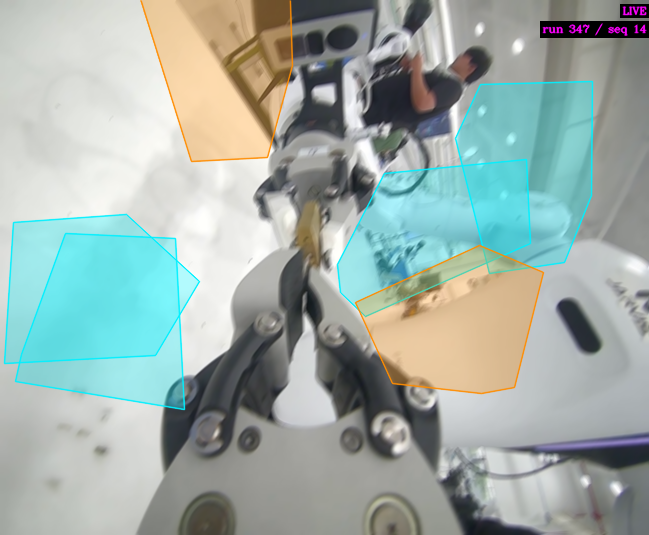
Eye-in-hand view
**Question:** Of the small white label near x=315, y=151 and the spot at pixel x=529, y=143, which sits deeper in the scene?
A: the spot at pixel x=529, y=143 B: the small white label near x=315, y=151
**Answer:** A

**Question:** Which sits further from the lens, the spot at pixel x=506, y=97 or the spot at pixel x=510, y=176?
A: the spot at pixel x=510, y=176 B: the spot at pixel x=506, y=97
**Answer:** A

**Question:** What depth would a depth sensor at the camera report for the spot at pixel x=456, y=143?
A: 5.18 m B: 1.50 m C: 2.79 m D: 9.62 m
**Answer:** A

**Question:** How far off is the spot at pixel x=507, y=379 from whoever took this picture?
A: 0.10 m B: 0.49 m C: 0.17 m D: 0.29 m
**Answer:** D

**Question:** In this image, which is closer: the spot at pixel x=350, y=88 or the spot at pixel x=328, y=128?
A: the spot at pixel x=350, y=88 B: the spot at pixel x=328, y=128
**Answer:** B

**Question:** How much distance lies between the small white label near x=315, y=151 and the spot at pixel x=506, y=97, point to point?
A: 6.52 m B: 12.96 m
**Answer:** A

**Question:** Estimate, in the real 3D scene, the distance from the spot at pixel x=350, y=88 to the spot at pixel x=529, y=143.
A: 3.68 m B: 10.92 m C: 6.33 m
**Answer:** C

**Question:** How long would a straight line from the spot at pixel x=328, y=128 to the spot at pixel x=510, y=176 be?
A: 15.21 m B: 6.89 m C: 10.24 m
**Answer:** B

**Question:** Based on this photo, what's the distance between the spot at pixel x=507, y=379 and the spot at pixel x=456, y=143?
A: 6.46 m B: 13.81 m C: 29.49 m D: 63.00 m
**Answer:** A

